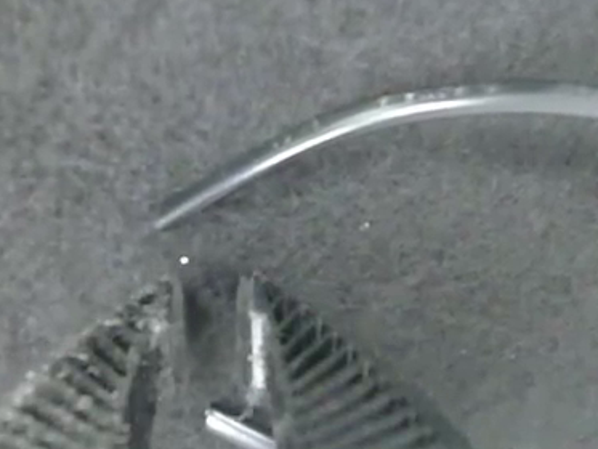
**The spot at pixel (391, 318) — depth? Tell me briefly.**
About 12.8 centimetres.

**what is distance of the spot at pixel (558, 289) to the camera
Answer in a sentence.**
I'd estimate 12.9 centimetres.

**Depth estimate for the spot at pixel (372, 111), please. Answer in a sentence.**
It's 11.4 centimetres away.

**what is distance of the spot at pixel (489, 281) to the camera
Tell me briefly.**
Around 12.7 centimetres.

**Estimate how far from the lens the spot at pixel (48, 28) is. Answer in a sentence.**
It's roughly 10.6 centimetres from the lens.

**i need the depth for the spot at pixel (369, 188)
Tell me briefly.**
Depth: 11.9 centimetres.

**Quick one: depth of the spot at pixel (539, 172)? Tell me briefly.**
Approximately 12.1 centimetres.

